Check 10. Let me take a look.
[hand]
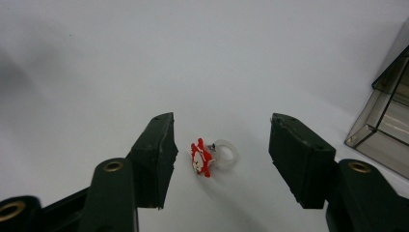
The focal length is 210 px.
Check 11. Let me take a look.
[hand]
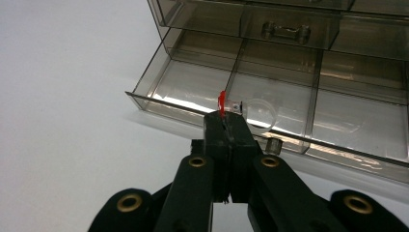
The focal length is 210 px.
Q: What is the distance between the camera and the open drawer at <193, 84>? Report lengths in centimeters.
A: 21.1 cm
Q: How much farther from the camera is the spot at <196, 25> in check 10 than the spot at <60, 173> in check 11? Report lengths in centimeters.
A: 8.4 cm
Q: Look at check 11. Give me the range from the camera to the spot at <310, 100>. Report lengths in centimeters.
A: 18.5 cm
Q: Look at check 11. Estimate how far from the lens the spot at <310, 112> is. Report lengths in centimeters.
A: 17.9 cm
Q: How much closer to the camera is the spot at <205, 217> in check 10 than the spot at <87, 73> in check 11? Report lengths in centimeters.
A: 9.9 cm
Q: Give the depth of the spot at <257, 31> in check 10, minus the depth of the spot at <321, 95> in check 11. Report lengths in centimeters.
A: 6.5 cm
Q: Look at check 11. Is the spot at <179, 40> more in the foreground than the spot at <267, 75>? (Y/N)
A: N
